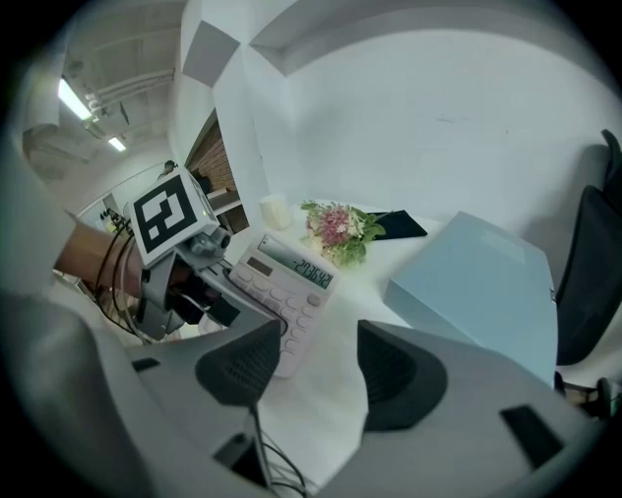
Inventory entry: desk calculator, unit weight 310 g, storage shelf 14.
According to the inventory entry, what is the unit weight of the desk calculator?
310 g
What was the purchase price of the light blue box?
The purchase price of the box cannot be determined from the photo.
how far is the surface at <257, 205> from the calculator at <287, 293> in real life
About 29.2 inches.
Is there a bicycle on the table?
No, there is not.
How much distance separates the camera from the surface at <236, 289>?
Approximately 4.9 inches.
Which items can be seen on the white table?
A calculator, a bunch of flowers, a light blue box, a whitish cylindrical object and a flat dark item are on the table.
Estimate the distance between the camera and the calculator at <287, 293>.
5.5 inches.
